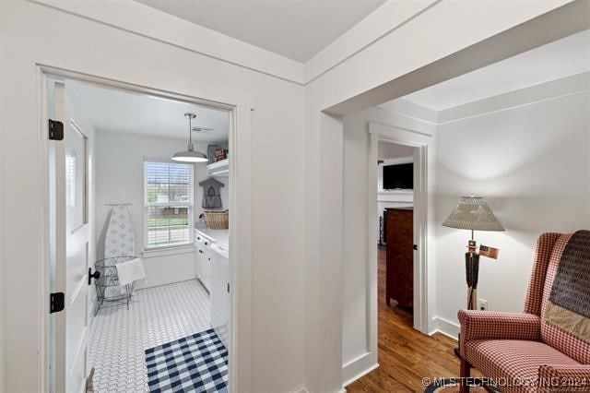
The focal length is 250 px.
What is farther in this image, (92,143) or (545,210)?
(92,143)

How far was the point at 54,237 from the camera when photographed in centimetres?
112

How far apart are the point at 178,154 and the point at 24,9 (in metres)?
2.21

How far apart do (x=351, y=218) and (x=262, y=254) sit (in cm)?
86

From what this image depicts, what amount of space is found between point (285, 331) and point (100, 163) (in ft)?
12.3

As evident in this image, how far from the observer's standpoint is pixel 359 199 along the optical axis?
2131mm

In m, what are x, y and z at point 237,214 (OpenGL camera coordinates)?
(-0.35, -0.11, -1.50)

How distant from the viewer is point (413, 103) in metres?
2.51

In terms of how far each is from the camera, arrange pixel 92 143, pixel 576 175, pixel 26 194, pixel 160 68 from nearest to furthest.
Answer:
pixel 26 194 → pixel 160 68 → pixel 576 175 → pixel 92 143

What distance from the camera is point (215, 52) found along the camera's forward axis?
144 cm

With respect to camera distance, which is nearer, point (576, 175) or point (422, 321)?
point (576, 175)

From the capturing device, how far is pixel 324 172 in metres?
1.66

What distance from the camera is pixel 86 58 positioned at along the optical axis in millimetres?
1102

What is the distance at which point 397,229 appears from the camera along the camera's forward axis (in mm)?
3211

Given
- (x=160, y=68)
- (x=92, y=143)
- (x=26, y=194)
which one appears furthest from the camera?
(x=92, y=143)

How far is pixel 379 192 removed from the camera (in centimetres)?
711

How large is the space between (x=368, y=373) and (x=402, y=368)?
12.1 inches

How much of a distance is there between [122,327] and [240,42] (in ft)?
10.7

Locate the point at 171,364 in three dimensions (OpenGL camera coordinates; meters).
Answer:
(-1.11, -1.50, -2.22)

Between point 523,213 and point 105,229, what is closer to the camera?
point 523,213

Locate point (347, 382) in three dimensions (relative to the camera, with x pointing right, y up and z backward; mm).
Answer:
(423, -1510, -2018)

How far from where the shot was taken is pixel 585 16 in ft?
2.53

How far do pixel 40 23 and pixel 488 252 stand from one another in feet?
10.9
